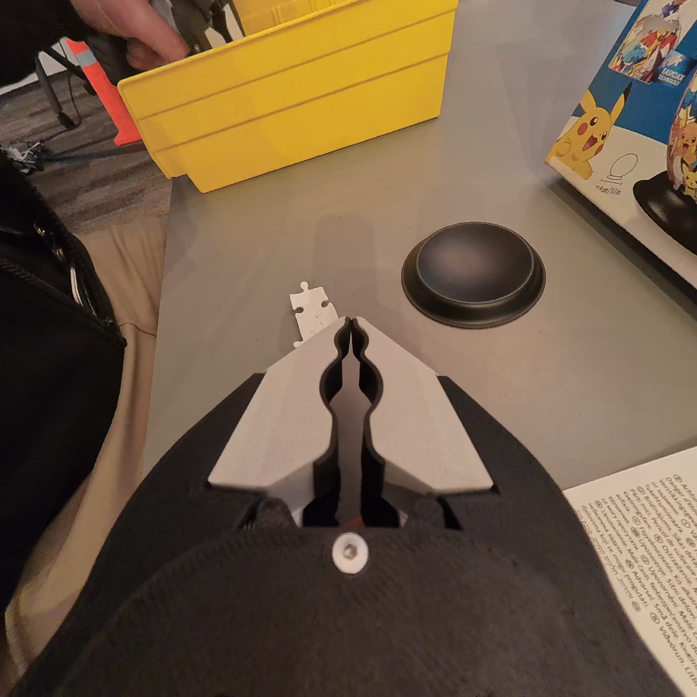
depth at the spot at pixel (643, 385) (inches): 5.9
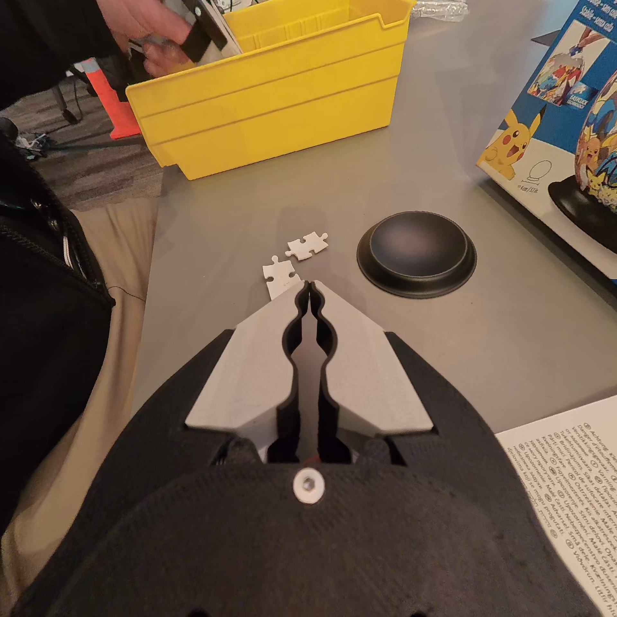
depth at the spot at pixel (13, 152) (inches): 8.8
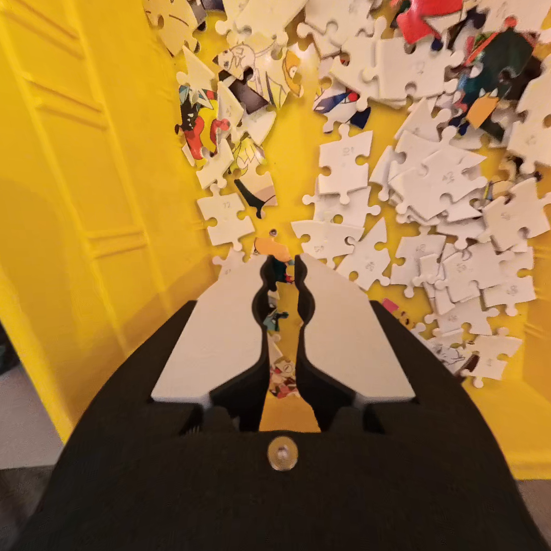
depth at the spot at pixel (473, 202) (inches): 5.1
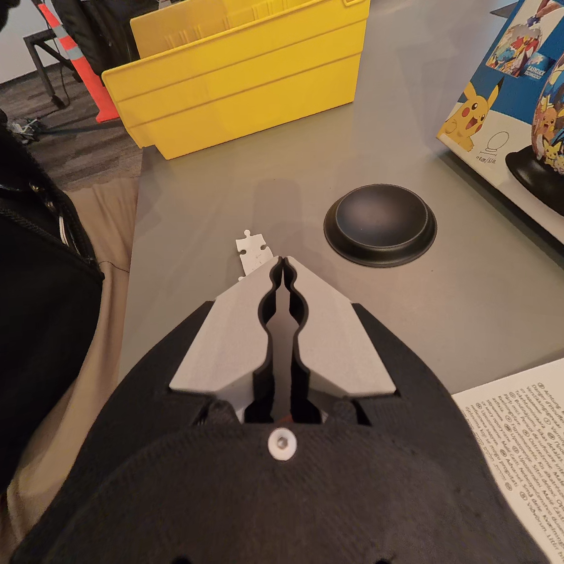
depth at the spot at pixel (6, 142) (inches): 7.8
